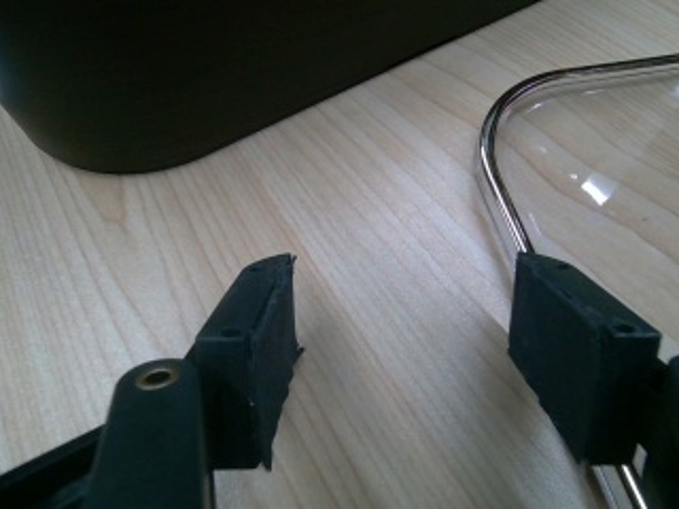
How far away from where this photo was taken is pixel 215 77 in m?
0.123

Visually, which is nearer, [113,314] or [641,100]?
[113,314]

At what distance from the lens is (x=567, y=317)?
68 millimetres

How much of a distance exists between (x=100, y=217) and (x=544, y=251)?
0.121 m

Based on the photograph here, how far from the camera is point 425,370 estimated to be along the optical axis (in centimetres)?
10.4

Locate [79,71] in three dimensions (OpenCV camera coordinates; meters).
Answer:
(-0.059, -0.042, 0.107)

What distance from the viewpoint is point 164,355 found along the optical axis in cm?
10.9

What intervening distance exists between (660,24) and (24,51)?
0.205 metres

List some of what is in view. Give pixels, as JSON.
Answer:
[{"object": "clear glass tray", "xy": [493, 181]}]

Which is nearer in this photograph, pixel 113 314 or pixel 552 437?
pixel 552 437

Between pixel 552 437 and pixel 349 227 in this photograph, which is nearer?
pixel 552 437

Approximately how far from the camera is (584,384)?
0.209 ft

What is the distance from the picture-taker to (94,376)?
0.108 m

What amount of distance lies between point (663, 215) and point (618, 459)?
0.086 meters

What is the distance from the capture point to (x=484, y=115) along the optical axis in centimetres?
14.6

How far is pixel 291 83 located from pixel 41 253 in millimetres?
83

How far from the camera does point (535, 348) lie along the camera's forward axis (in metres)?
0.078

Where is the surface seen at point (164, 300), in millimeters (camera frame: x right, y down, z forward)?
(-43, 11, 117)
